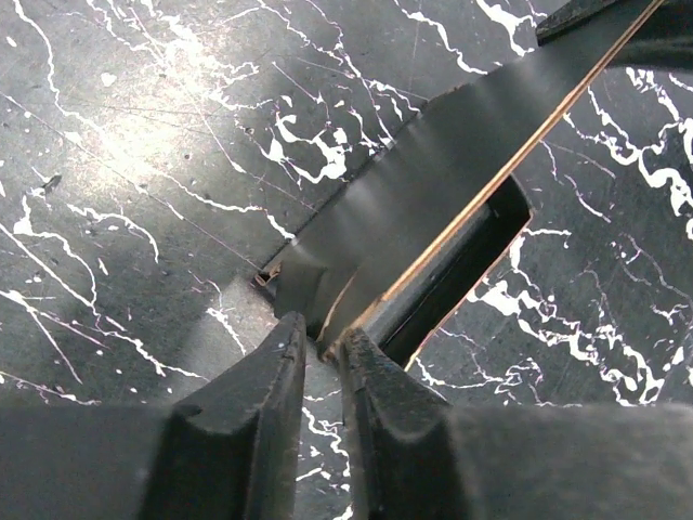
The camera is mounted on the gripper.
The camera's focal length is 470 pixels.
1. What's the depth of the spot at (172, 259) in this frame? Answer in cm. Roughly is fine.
Close to 20 cm.
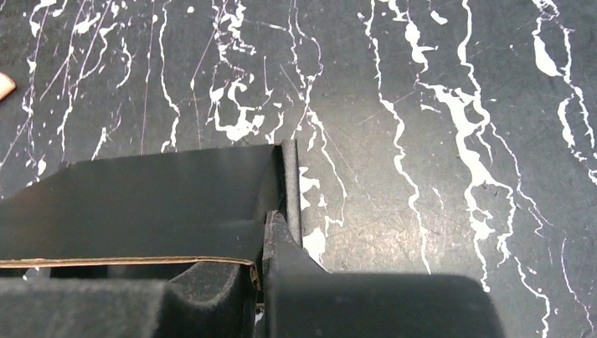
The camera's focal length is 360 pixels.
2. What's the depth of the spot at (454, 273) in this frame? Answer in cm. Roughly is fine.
Close to 18 cm.
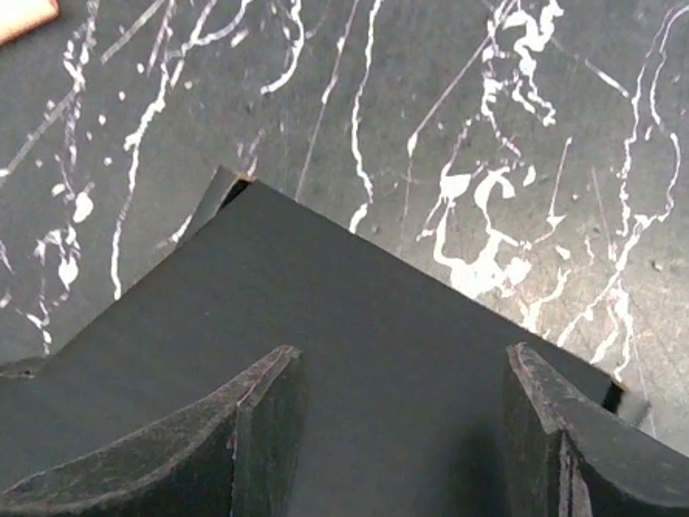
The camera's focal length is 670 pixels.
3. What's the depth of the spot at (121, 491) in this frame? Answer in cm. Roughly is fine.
Close to 7 cm.
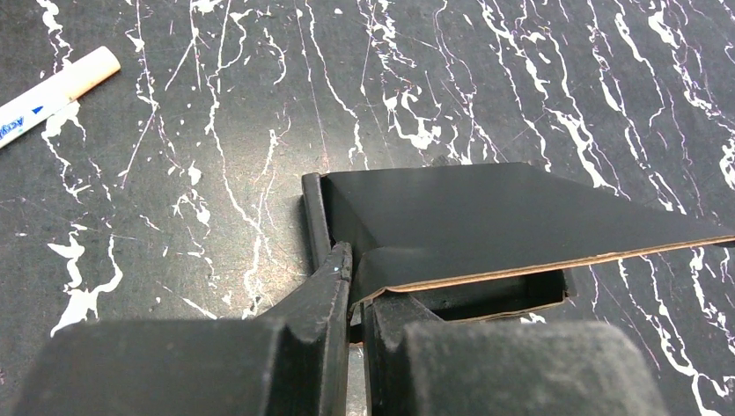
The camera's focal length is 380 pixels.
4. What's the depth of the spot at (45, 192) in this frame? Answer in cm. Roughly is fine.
Close to 17 cm.
